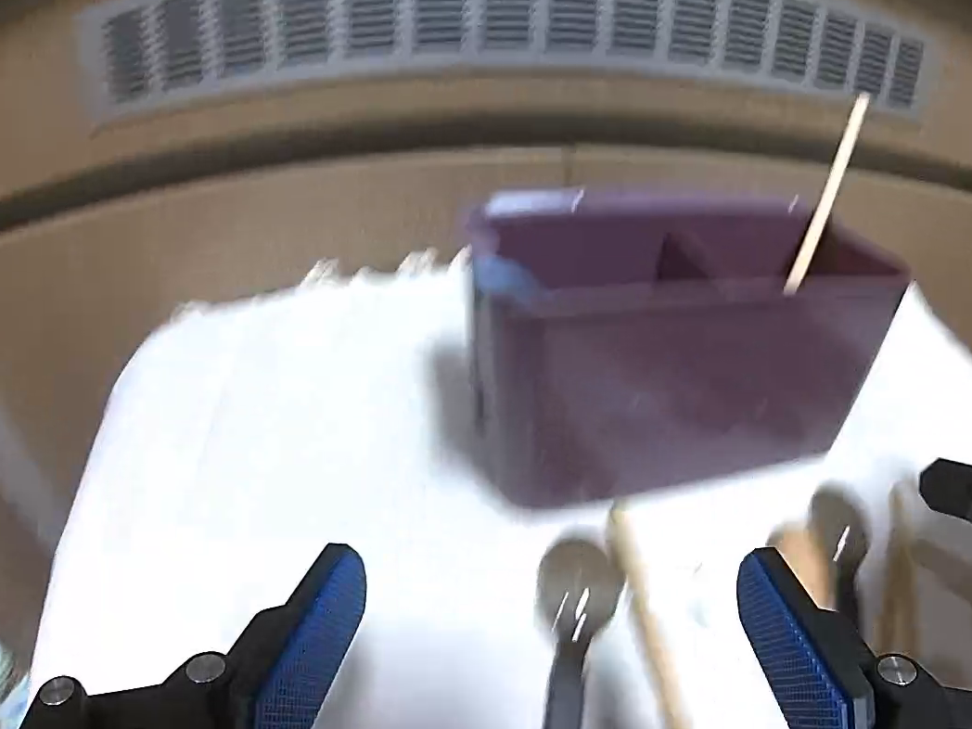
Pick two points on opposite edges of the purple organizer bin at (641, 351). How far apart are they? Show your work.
Physical size ≈ 12.8 cm
Edge pixels: (686, 197), (695, 480)
Apparent size = √((695 - 686)² + (480 - 197)²) = 283 px
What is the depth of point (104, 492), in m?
0.219
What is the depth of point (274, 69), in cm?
25.6
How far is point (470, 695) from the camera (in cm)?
17.6
